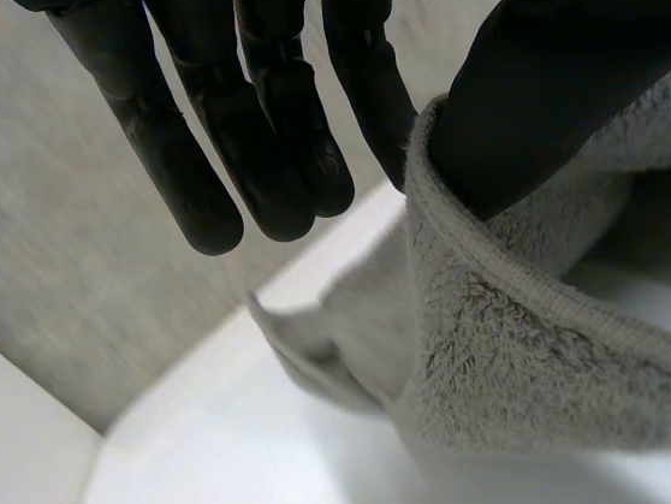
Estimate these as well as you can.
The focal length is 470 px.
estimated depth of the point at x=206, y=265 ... 62.6 cm
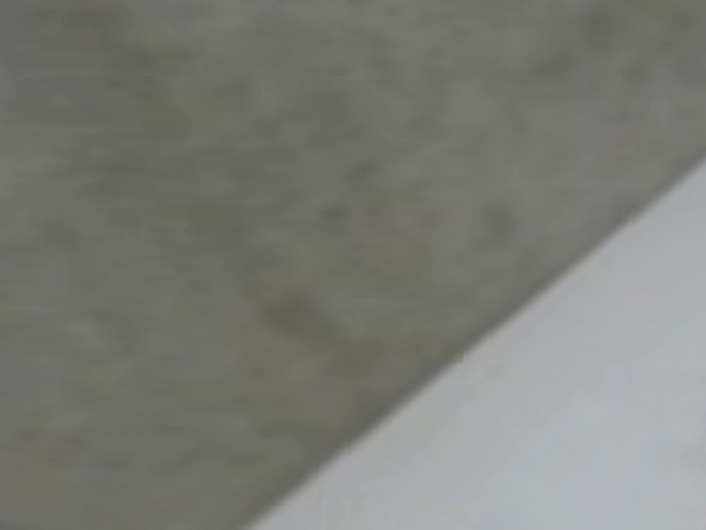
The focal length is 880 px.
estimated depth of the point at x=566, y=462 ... 46.5 cm
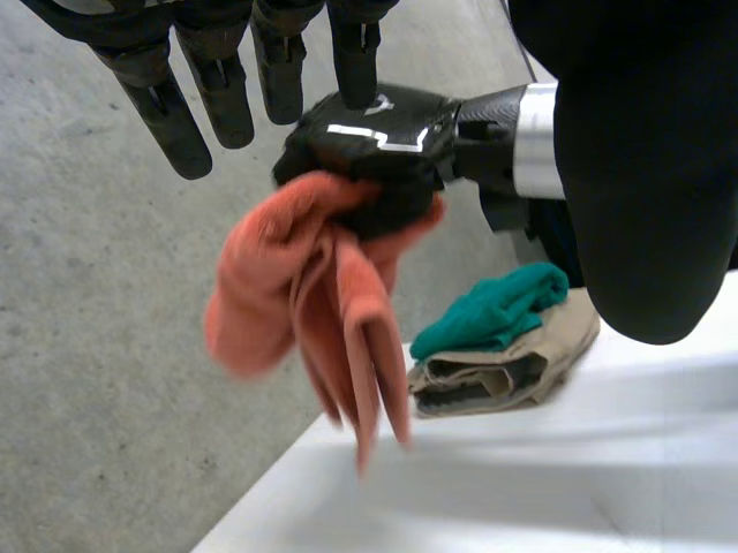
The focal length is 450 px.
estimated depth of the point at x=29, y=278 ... 53.8 cm
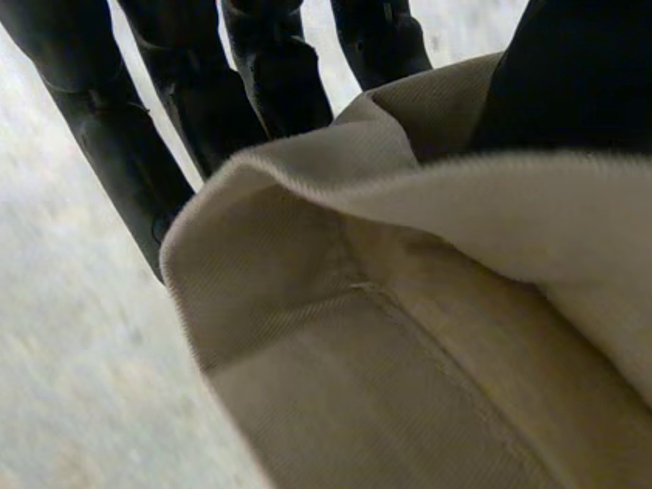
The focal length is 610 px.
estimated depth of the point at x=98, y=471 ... 55.1 cm
